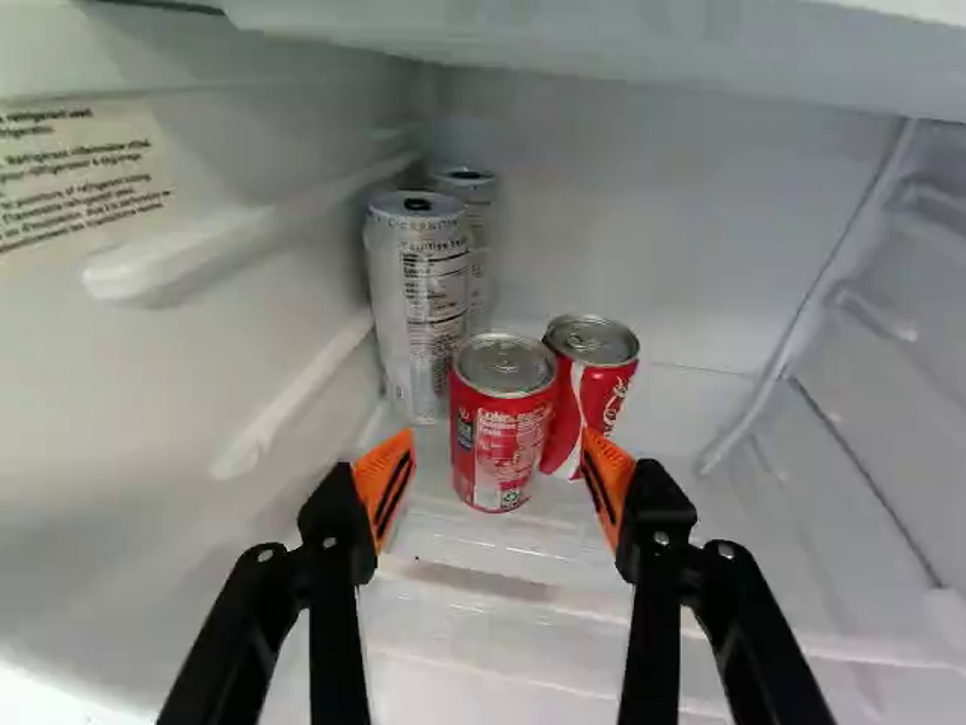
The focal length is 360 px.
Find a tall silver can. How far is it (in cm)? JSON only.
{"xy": [417, 233], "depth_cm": 19.9}
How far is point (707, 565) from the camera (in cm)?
11.4
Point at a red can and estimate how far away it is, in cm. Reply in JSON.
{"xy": [501, 373], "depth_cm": 18.6}
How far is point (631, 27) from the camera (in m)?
0.076
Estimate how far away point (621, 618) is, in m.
0.189
